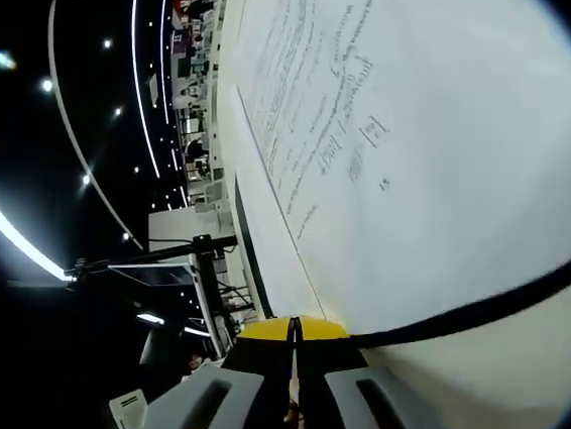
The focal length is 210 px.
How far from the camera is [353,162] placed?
5.8cm

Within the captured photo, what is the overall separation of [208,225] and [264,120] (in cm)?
440.6

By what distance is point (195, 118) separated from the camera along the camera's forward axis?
5.163 meters

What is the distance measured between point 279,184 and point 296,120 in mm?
47

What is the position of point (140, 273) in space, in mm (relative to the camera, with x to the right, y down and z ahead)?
(-419, 162, 494)

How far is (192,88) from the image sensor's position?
4.692 m

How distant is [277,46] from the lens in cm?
9.2

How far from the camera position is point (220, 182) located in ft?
10.029

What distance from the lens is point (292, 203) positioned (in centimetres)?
11.4

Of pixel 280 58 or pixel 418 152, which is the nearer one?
pixel 418 152

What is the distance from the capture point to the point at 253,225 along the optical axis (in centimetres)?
26.9

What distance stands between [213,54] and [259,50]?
7.792 ft

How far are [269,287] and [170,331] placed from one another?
168.2cm

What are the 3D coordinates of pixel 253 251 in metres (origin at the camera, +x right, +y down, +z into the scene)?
(-0.048, 0.056, 0.313)

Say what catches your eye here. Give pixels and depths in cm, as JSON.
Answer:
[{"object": "printed page", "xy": [413, 130], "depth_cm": 3.6}]

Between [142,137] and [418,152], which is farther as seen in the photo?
[142,137]

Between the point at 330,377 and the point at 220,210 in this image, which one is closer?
the point at 330,377

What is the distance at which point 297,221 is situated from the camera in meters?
0.113
